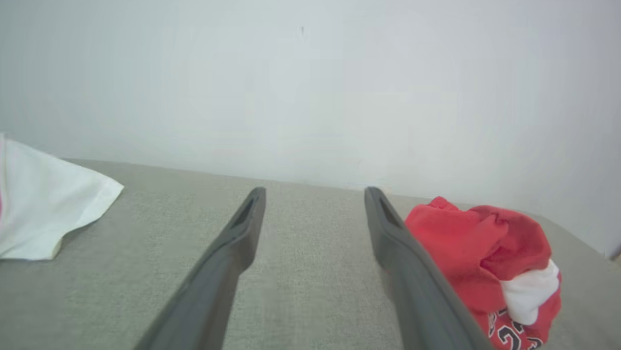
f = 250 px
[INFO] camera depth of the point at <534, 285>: 18.8 centimeters
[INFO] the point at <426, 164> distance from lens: 62.8 centimeters
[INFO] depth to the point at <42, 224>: 21.3 centimeters
